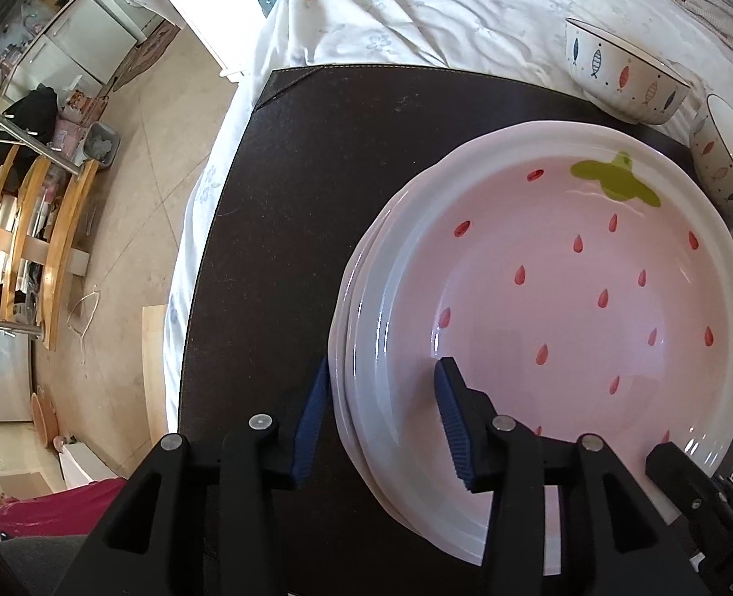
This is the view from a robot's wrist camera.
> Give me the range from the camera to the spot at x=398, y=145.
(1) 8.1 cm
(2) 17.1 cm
(2)
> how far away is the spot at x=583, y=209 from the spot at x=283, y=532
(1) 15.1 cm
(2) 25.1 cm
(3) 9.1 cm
(2)
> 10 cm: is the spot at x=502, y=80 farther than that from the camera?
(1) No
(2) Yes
(2)
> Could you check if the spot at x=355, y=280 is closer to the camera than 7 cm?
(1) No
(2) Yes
(1)
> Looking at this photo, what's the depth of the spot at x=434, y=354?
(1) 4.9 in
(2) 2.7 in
(1)
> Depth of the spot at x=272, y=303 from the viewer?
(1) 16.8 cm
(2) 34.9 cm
(1)
